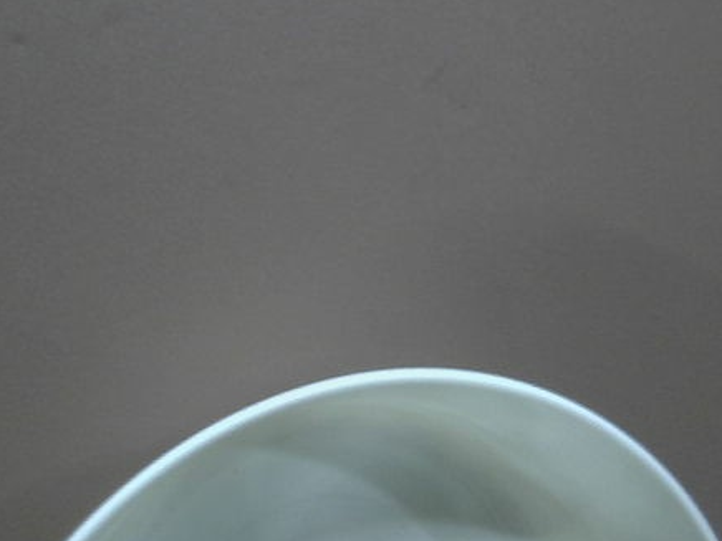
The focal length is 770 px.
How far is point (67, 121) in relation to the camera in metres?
0.14

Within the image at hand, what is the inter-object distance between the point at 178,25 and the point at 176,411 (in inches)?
2.83

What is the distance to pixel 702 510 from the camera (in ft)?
0.56

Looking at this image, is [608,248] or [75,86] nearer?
[75,86]

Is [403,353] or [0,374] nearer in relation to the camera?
[0,374]

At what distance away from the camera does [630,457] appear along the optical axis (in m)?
0.13

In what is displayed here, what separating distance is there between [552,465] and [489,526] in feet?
0.07

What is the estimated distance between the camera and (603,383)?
16.5cm

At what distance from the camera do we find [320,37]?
151mm

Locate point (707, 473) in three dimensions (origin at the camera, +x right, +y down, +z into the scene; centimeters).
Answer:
(7.7, 4.5, 17.1)

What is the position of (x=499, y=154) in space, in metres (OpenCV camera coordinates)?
(0.028, -0.024, 0.160)

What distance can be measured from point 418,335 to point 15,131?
8.4 centimetres

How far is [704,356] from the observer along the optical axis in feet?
0.56

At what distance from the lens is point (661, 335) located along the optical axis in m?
0.17

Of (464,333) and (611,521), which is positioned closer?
(611,521)

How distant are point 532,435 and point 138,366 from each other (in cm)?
7.2

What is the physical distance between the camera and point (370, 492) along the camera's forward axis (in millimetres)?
147

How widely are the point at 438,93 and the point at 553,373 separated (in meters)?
0.06

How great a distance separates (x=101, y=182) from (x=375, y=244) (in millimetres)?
53

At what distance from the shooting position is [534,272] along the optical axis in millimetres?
162

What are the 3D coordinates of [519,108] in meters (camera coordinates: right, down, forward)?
(0.033, -0.034, 0.161)
